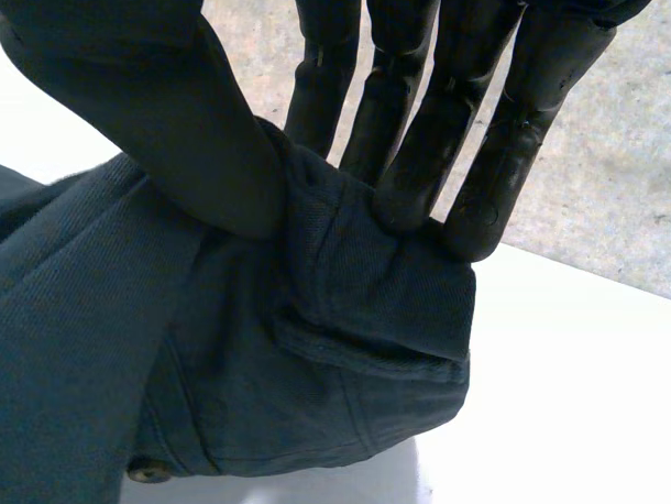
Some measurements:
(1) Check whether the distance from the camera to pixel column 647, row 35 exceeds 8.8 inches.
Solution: Yes.
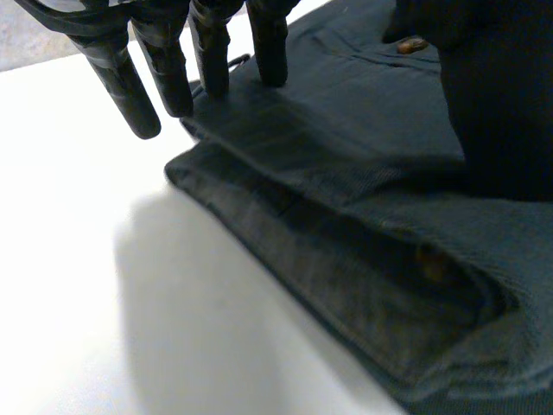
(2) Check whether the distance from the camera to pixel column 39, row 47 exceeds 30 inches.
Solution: No.
